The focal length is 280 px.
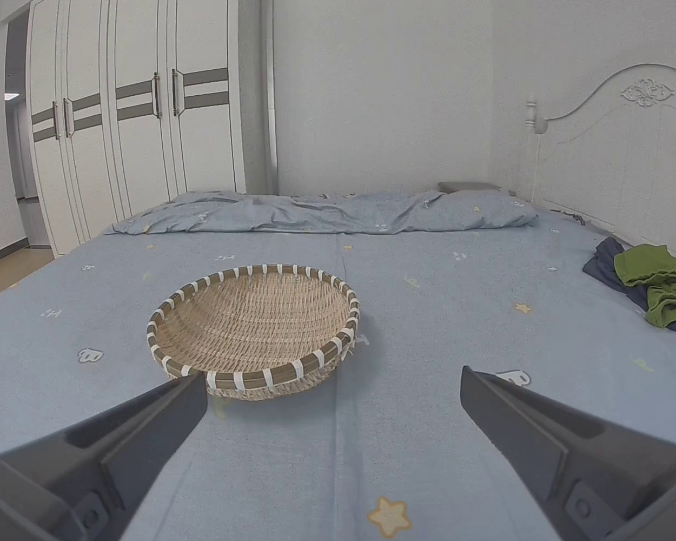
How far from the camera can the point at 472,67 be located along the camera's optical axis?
59.75 inches

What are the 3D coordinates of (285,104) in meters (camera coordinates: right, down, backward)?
(-0.346, -1.078, -1.613)

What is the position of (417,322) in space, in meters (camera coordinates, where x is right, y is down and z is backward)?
(0.130, 0.087, -0.454)

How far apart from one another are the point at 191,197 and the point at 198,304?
92.8 cm

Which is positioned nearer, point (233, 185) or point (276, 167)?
point (233, 185)

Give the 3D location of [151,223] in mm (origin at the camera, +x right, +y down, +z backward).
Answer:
(-696, -160, -915)

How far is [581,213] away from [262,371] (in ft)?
4.548

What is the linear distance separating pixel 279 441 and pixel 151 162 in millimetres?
1555

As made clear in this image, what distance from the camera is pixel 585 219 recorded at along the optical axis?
920mm

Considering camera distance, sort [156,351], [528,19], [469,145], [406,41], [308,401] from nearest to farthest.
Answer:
[156,351] < [308,401] < [528,19] < [406,41] < [469,145]

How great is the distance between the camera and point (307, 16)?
1.359 metres

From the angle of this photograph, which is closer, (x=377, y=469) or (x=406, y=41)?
(x=377, y=469)

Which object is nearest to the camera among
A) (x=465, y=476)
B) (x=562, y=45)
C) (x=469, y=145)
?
(x=465, y=476)

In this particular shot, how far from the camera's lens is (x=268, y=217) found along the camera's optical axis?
90.0cm

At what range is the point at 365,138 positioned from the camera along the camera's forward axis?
5.671 feet

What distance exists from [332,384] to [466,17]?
2285 millimetres

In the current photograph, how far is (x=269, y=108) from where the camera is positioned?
5.242ft

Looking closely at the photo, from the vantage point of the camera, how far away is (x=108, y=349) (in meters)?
0.366

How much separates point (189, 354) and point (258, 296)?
16.5 centimetres

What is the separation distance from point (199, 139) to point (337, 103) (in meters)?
0.922

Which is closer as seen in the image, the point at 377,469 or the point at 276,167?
the point at 377,469

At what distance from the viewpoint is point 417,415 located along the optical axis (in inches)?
11.67

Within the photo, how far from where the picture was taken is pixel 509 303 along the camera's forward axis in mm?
488
